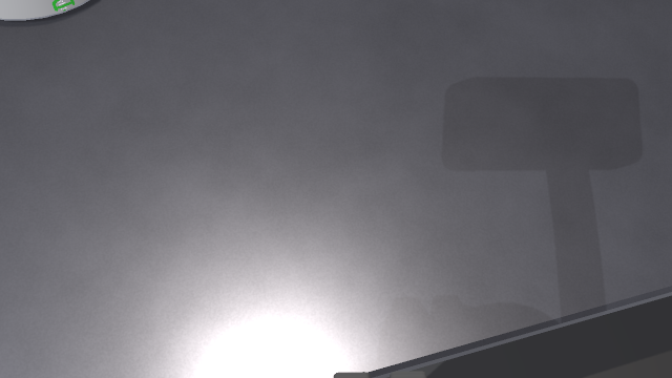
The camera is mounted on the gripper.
How far off is the spot at column 90, row 261 from whoever took this picture in centimetres?

About 21.2 cm.

How far off is the spot at column 642, row 202 from whoever took this picture in centimetres?

About 24.4 cm.

How far off is the spot at column 221, row 39 from whoever took this picture in centimetres?

About 25.2 cm.

